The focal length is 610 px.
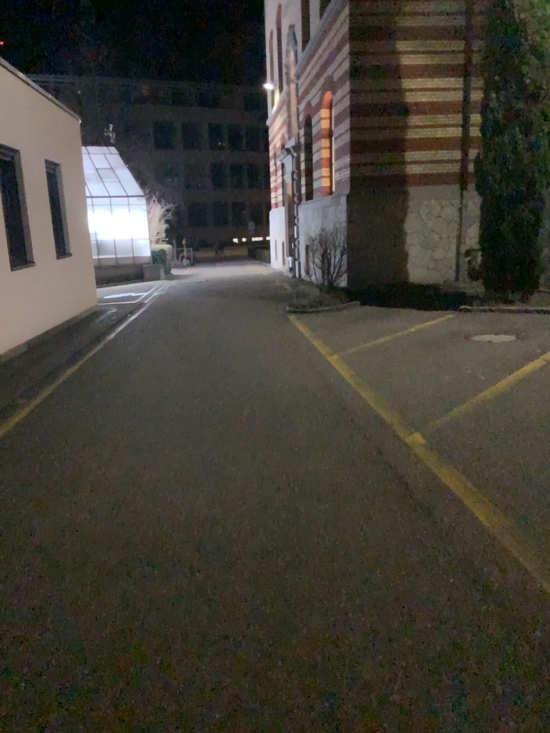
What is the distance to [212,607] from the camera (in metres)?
2.53

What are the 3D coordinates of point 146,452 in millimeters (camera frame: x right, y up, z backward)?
(-935, -689, -4438)

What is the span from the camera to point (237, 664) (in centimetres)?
218

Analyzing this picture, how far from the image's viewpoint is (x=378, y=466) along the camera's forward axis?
3.93 metres

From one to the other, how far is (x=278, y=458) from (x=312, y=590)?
63.9 inches

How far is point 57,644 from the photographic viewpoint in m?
2.35

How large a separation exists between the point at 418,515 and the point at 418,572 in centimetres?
57

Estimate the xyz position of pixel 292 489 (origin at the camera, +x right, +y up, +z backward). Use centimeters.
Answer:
(11, -79, -367)

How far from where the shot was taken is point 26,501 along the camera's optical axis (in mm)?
3709

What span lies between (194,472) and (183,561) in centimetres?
113

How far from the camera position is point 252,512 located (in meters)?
3.39

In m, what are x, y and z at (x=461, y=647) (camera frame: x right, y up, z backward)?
(0.68, -1.05, -2.20)

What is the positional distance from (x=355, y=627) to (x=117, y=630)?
0.94 m

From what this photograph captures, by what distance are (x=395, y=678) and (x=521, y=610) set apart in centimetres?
65

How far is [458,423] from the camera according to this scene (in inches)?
182

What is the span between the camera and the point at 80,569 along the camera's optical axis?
9.43ft

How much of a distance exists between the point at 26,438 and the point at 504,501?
3.66 metres

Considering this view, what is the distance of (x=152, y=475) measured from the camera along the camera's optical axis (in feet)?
13.1
